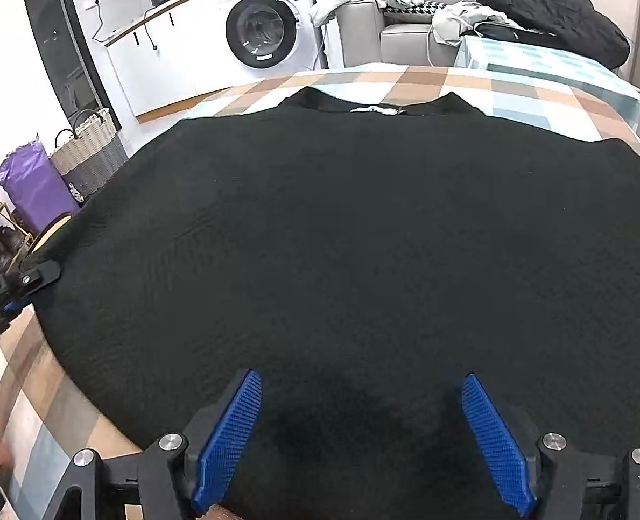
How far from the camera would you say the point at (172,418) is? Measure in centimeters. 12.5
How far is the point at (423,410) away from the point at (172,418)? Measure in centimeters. 10.8
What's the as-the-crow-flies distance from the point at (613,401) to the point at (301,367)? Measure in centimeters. 14.0
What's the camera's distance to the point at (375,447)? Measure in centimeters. 10.4
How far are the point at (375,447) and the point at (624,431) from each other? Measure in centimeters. 11.0
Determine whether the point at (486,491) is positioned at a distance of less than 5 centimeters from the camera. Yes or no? No
